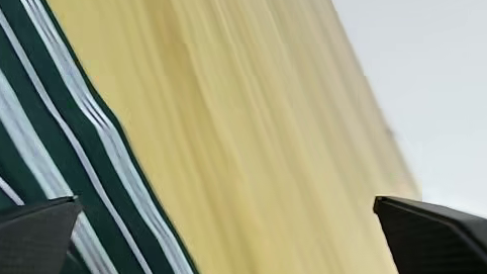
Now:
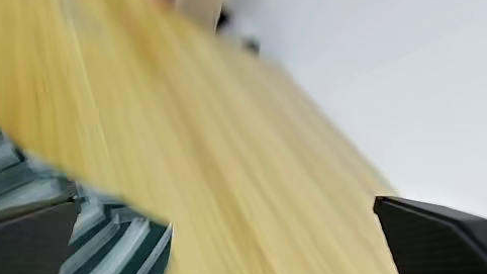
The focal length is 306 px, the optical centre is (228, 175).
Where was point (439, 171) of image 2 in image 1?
[418, 50]
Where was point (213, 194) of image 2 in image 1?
out of view
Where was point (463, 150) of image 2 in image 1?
[451, 28]
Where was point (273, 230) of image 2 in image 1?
[219, 61]
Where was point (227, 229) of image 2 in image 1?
[158, 39]
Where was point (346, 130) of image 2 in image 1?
out of view
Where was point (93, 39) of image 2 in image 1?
out of view
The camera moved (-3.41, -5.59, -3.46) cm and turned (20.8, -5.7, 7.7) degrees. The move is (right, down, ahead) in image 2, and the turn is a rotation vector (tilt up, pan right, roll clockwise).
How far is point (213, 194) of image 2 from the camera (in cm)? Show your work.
In image 1: out of view, so can't triangulate
Depth ≈ 30.6 cm
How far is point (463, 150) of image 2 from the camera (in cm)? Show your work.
In image 1: (451, 28)
Lens distortion: small
Without the rotation = (451, 28) rotated by (-20.8, 5.7, -7.7) degrees = (457, 115)
Disparity in y = 115 - 150 = -35 px
Pixels from centre = 115 - 175 = -60 px
Depth = (focal length × move down - pixels from centre × move ahead) / disparity = (306 × (-5.59) - (-60) × (-3.46)) / (-35) = (-1710.54 - 207.6) / (-35) = -1918.14 / (-35) = 54.8 cm
